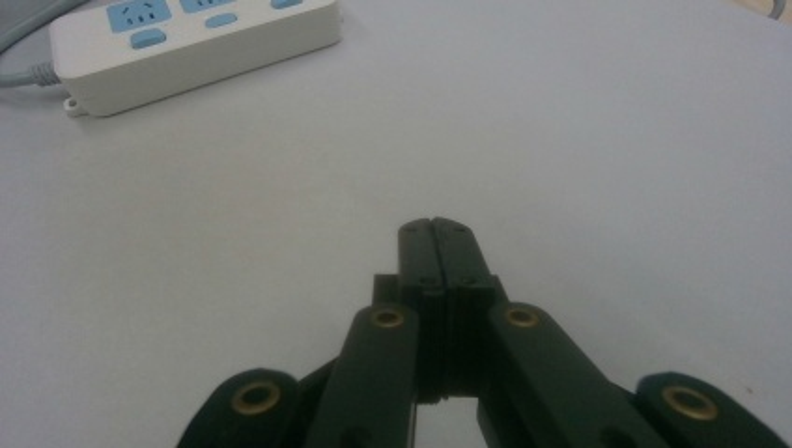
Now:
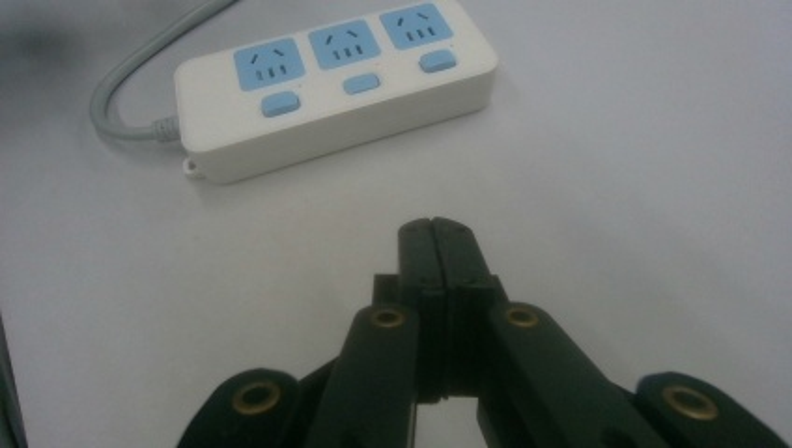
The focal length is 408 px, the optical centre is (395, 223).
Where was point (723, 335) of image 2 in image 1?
[525, 171]
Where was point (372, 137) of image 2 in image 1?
[239, 69]
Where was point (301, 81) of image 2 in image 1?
[167, 22]
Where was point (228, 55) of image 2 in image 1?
[102, 9]
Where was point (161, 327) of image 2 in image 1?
[41, 226]
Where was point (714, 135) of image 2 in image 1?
[522, 45]
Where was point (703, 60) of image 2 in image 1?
out of view
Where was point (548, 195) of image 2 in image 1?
[389, 96]
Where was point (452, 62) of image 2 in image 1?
[299, 1]
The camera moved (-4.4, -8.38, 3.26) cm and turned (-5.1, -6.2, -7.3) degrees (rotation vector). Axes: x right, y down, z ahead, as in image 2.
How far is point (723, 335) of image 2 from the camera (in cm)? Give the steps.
Match in image 1: (525, 171)
Lens distortion: small
Corrected for the turn = (525, 171) rotated by (5.1, 6.2, 7.3) degrees = (586, 152)
Disparity in y = 152 − 335 = -183 px
Pixels from centre = 152 − 223 = -71 px
Depth = (focal length × move down − pixels from centre × move ahead) / disparity = (408 × (-8.38) − (-71) × 3.26) / (-183) = (-3419.04 − (-231.46)) / (-183) = -3187.58 / (-183) = 17.4 cm
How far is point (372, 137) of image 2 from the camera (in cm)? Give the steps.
Match in image 1: (239, 69)
Lens distortion: small
Corrected for the turn = (239, 69) rotated by (5.1, 6.2, 7.3) degrees = (306, 16)
Disparity in y = 16 − 137 = -121 px
Pixels from centre = 16 − 223 = -207 px
Depth = (focal length × move down − pixels from centre × move ahead) / disparity = (408 × (-8.38) − (-207) × 3.26) / (-121) = (-3419.04 − (-674.82)) / (-121) = -2744.22 / (-121) = 22.7 cm
